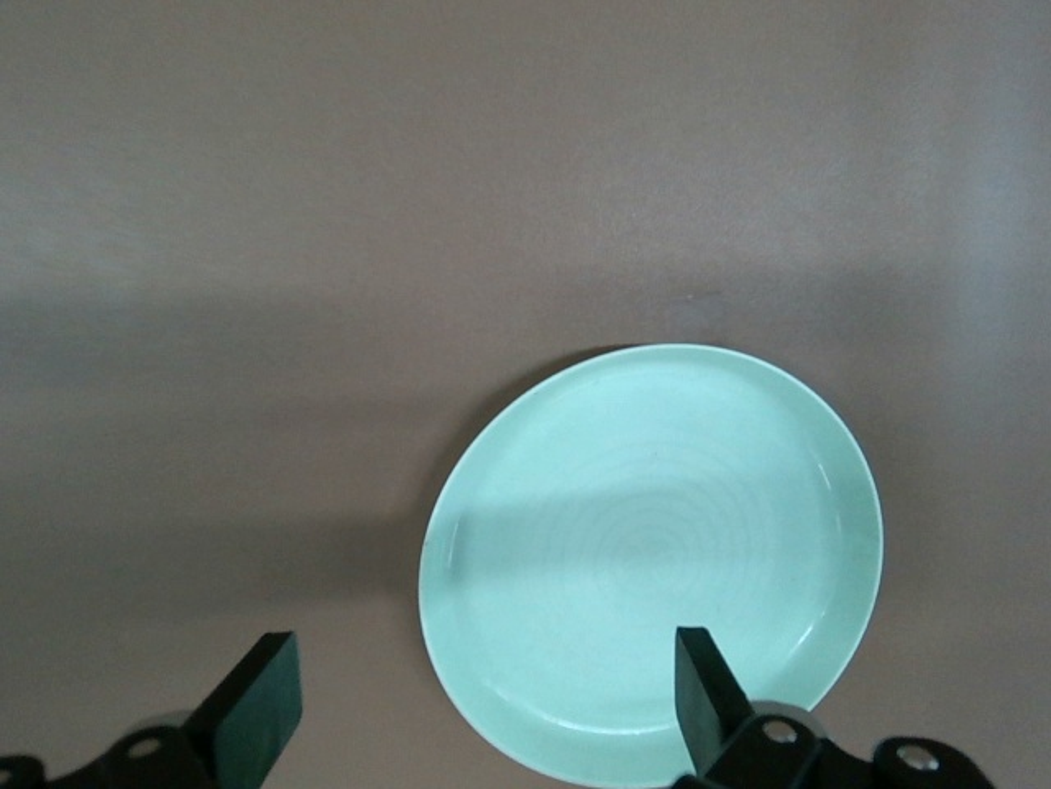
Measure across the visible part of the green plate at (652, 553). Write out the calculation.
Physical span ≈ 18.6 cm
Edge pixels: (435, 669), (860, 450)
Span in the image = √((860 − 435)² + (669 − 450)²) = 478 px
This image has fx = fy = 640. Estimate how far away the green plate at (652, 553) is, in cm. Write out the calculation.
Depth = focal length × physical span ÷ span in the image = 640 × 18.6 ÷ 478 = 24.9 cm
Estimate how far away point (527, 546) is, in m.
0.253
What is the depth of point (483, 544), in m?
0.251
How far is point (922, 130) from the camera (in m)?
0.240
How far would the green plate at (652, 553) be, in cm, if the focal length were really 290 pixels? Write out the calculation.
Depth = focal length × physical span ÷ span in the image = 290 × 18.6 ÷ 478 = 11.3 cm
